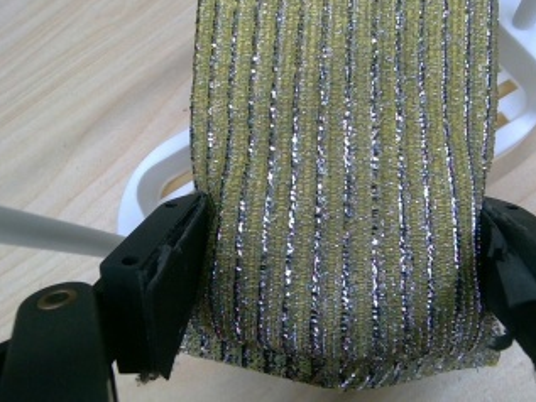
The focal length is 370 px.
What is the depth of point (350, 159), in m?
0.085
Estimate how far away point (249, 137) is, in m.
0.089
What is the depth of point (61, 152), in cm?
17.1
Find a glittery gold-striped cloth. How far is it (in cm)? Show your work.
Pixel: (345, 86)
Edge pixels: (210, 192), (482, 192)
Size in pixels = 482 - 210 = 272 px
Actual size ≈ 6.5 cm
Depth = focal length · actual size / size in pixels = 370 · 6.5 / 272 = 8.8 cm
